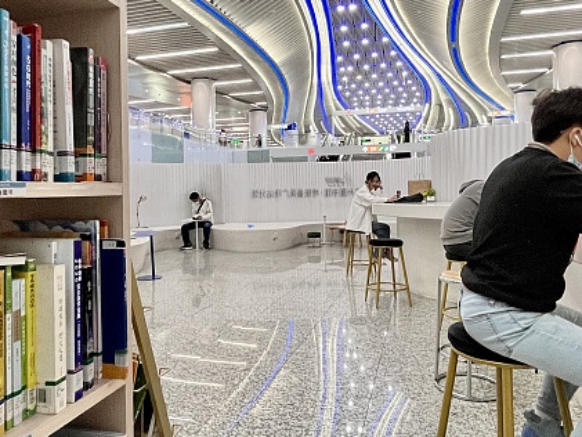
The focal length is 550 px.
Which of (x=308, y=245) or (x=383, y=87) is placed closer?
(x=308, y=245)

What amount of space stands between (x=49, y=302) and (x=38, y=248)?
0.12m

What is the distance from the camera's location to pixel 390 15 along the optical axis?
1232 cm

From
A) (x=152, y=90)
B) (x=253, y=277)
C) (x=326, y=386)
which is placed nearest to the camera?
(x=326, y=386)

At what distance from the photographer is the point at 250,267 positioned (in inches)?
359

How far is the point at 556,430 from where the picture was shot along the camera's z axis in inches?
82.8

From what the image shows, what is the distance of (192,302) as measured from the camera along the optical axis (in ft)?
20.2

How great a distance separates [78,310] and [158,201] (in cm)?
1089

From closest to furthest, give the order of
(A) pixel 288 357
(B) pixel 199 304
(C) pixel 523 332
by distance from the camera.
1. (C) pixel 523 332
2. (A) pixel 288 357
3. (B) pixel 199 304

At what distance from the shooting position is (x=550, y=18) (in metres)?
10.9

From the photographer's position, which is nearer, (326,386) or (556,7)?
(326,386)

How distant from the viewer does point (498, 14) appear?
31.8 feet

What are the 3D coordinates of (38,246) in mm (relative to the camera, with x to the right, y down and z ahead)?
(-521, 58, 1119)

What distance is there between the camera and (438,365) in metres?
3.52

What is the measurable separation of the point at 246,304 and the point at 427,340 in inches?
87.6

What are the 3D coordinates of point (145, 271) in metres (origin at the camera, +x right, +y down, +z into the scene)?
(-2.29, 0.84, 8.60)

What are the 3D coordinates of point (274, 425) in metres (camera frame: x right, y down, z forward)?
(-0.09, 1.07, 2.86)

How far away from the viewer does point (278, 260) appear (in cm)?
1009

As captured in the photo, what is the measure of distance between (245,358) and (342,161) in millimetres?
10828

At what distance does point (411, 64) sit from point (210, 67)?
616 centimetres

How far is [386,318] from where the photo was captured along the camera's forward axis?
523cm

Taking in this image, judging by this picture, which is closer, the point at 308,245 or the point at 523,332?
the point at 523,332

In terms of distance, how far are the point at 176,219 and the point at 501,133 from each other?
780cm
